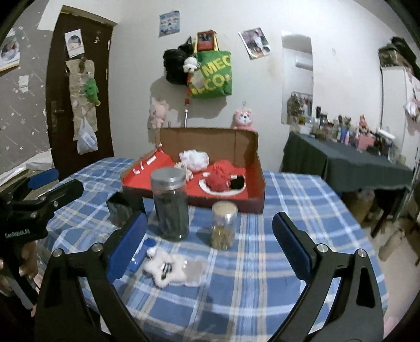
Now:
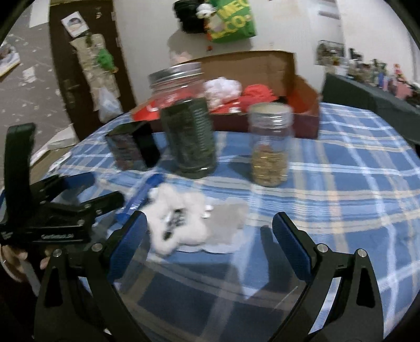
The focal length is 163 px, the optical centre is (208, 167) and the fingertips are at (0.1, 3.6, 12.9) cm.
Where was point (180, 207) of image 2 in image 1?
[170, 262]
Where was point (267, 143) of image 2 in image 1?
[221, 225]
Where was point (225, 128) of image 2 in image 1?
[194, 204]
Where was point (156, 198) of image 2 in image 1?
[154, 256]
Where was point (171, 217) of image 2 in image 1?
[164, 266]
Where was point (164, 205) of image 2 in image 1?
[160, 260]
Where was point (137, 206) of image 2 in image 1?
[138, 258]
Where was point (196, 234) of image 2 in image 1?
[179, 277]
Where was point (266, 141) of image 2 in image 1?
[221, 223]
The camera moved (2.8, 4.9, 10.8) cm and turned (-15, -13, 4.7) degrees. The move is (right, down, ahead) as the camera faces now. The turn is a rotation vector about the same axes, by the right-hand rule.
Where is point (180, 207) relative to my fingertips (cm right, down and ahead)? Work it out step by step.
Match in image 1: (170, 262)
Lens distortion: too large to triangulate
Estimated depth: about 13.4 cm
Right of the camera = (x - centre x) * depth / focal length = (180 - 208) * 13.4 / 163 = -2.3 cm
Down from the camera = (y - centre y) * depth / focal length = (207 - 167) * 13.4 / 163 = 3.3 cm
From the fingertips = (right, down, depth) - fingertips = (-2.3, 3.3, 13.4) - (0.1, 3.6, 12.9) = (-2.4, -0.3, 0.5) cm
Between the fingers? maybe
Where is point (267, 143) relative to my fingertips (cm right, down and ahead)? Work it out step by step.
Match in image 1: (221, 225)
Lens distortion: too large to triangulate
Estimated depth: about 13.7 cm
Right of the camera: about 5.2 cm
Down from the camera: about -2.1 cm
From the fingertips = (right, down, depth) - fingertips = (5.2, -2.1, 13.7) - (0.1, 3.6, 12.9) = (5.1, -5.7, 0.8) cm
Between the fingers? no
